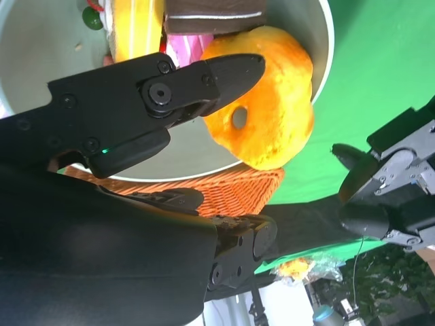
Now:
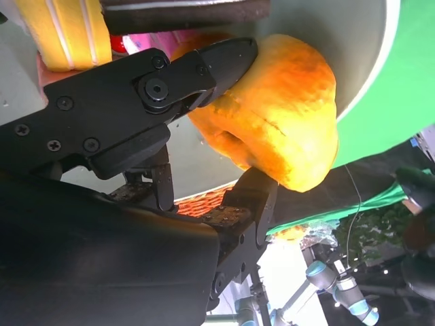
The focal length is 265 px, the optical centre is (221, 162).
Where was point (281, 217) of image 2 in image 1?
[285, 247]
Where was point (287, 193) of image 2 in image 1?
[290, 222]
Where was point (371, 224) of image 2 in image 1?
[382, 274]
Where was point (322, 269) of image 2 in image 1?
[329, 314]
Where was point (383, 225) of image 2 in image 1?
[394, 275]
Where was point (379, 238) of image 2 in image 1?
[392, 290]
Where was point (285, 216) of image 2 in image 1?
[289, 247]
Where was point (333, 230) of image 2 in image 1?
[338, 265]
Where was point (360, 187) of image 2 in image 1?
hidden
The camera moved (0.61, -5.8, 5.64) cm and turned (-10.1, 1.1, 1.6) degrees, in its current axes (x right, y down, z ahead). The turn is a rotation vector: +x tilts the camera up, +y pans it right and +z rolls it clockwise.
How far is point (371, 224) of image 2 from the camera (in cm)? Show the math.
Match in image 1: (382, 274)
Lens distortion: small
With the camera's turn undone = (382, 274) rotated by (10.1, -1.1, -1.6) degrees = (369, 217)
Disparity in y = 217 − 224 = -7 px, too small to triangulate
Depth by eye ≈ 324.7 cm
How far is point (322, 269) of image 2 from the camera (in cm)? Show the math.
Match in image 1: (329, 314)
Lens distortion: small
With the camera's turn undone = (329, 314) rotated by (10.1, -1.1, -1.6) degrees = (318, 254)
Disparity in y = 254 − 269 = -15 px
Pixels from centre = 254 − 162 = 92 px
Depth = (focal length × move down − pixels from centre × move ahead) / disparity = (265 × (-5.8) − 92 × 5.64) / (-15) = (-1537 − 518.88) / (-15) = -2055.88 / (-15) = 137.1 cm
